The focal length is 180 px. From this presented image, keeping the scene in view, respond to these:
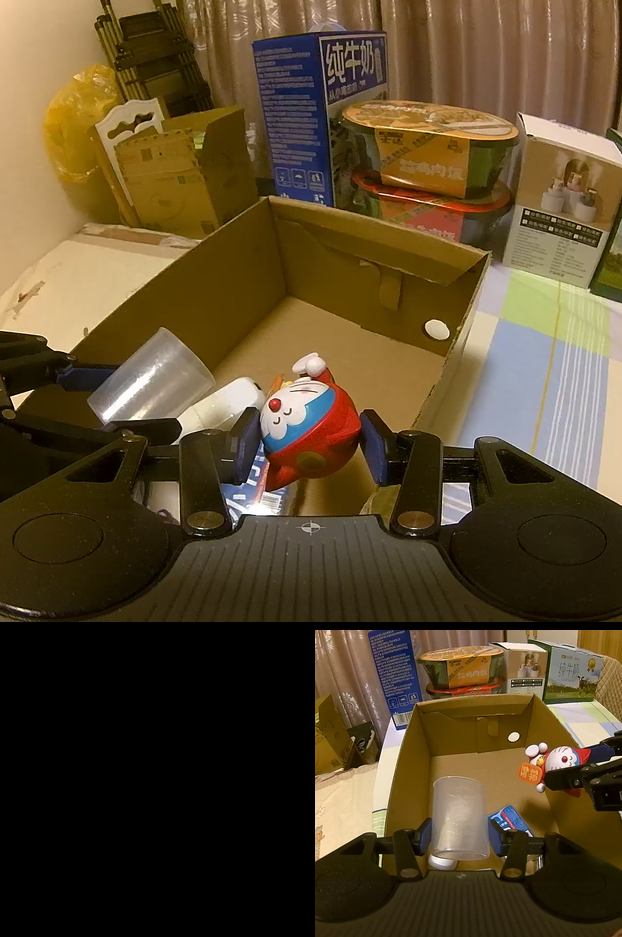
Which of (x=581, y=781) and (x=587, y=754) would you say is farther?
(x=587, y=754)

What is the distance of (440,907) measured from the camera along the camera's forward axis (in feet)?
0.14

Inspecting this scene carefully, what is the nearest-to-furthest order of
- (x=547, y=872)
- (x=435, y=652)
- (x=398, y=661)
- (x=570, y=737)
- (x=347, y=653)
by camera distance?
(x=547, y=872) < (x=570, y=737) < (x=398, y=661) < (x=435, y=652) < (x=347, y=653)

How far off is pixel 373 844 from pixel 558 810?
25.7 cm

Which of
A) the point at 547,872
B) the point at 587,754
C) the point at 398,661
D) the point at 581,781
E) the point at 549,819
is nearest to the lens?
the point at 547,872

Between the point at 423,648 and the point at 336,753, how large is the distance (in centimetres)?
98.7

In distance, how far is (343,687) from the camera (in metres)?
1.02

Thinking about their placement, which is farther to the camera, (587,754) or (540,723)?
(540,723)

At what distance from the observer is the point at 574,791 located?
0.465 ft

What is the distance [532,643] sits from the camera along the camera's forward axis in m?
0.39

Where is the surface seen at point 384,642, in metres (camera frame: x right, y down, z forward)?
(-0.171, -0.292, 0.245)

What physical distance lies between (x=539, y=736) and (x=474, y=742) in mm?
127

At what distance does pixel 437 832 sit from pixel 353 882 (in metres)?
0.09

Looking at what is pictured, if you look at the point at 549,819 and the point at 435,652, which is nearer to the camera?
the point at 549,819

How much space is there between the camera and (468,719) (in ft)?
0.97

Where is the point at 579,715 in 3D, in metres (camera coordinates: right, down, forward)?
(0.362, -0.216, 0.454)

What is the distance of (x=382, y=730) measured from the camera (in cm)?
143.3

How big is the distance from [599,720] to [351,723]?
5.896ft

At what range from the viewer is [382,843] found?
0.301 feet

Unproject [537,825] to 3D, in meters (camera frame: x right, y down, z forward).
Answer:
(0.109, 0.067, 0.259)

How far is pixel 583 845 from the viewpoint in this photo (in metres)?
0.18

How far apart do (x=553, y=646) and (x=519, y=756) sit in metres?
0.35

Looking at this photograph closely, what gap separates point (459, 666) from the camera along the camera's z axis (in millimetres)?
324
